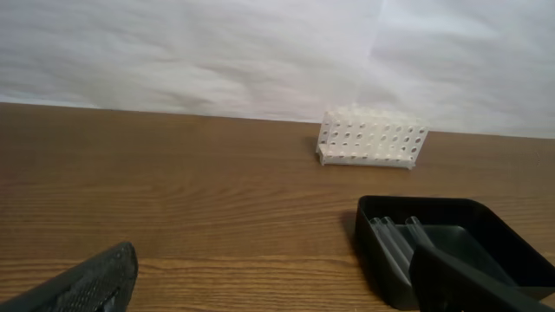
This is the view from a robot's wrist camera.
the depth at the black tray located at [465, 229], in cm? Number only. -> 38
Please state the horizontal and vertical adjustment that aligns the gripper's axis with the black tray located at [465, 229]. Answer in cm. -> right: 26, down: 18
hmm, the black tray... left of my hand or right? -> right
